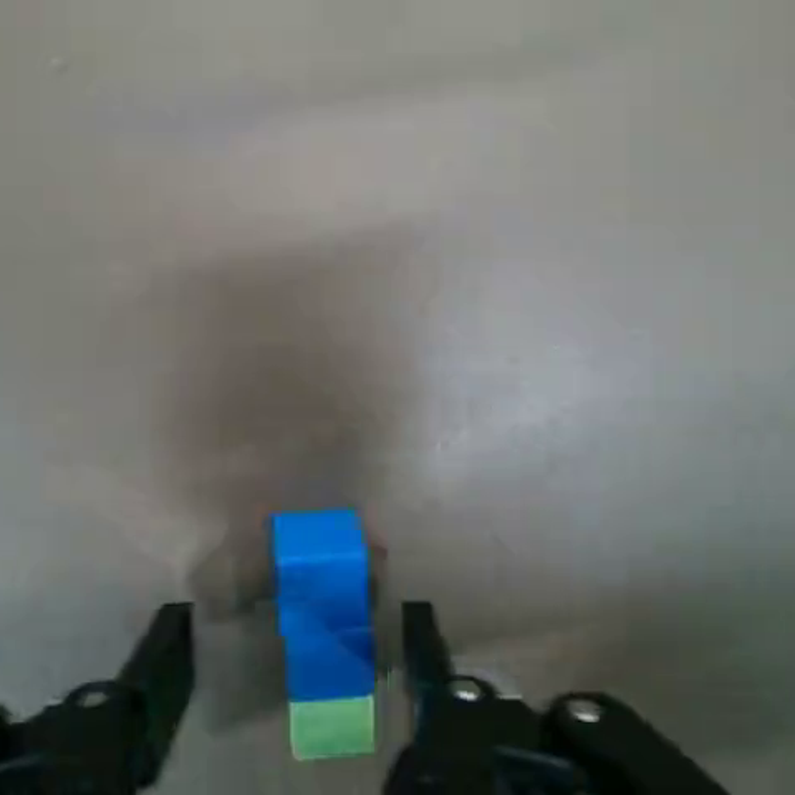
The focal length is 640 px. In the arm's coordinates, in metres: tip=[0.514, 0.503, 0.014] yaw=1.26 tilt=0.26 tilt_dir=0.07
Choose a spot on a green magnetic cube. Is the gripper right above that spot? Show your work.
Green magnetic cube: pixel (337, 727)
Going straight down, the gripper lands at: (301, 624)
Gap right in the picture ≈ 0.007 m
Gap up in the picture ≈ -0.011 m
Picture right, in the arm's axes = (cos(yaw), sin(yaw)) = (cos(1.26), sin(1.26)) = (0.306, 0.952)
Picture up, in the arm's axes = (-sin(yaw), cos(yaw)) = (-0.952, 0.306)
Move = gap right × picture right + gap up × picture up = 0.007 × (0.306, 0.952) + (-0.011) × (-0.952, 0.306) = (0.013, 0.003) m
Goal = tip + move = (0.514, 0.503) + (0.013, 0.003) = (0.527, 0.506) m
Distance to move = √(0.013² + 0.003²) = 0.013 m
Lined up (within 0.02 m)? 0.013 < 0.02, so yes
